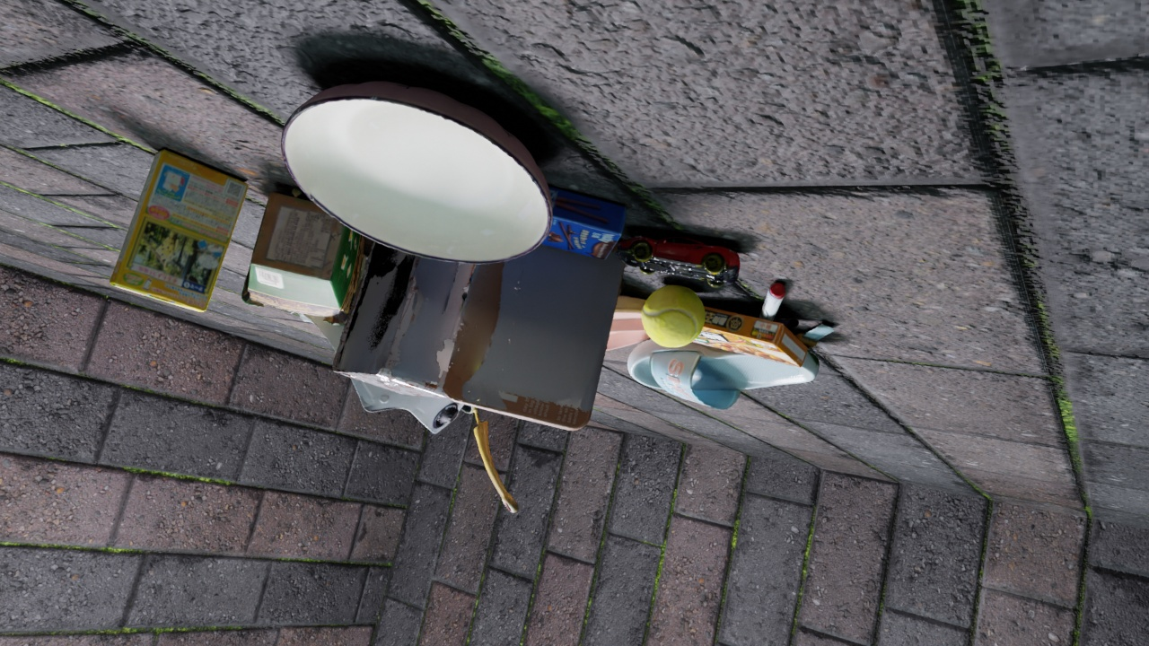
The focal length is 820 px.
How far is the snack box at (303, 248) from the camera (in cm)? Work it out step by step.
Edge pixels: (300, 195), (271, 307)
Physical span ~ 12.1 cm
Span in the image = sqrt((300 - 271)**2 + (307 - 195)**2) = 116 px
Depth = focal length * physical span / span in the image = 820 * 12.1 / 116 = 85.5 cm
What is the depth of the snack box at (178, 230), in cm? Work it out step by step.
Edge pixels: (203, 162), (156, 299)
Physical span ~ 14.4 cm
Span in the image = sqrt((203 - 156)**2 + (299 - 162)**2) = 145 px
Depth = focal length * physical span / span in the image = 820 * 14.4 / 145 = 81.4 cm
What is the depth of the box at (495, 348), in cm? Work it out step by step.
Edge pixels: (357, 293), (606, 349)
Physical span ~ 23.3 cm
Span in the image = sqrt((606 - 357)**2 + (349 - 293)**2) = 255 px
Depth = focal length * physical span / span in the image = 820 * 23.3 / 255 = 74.9 cm
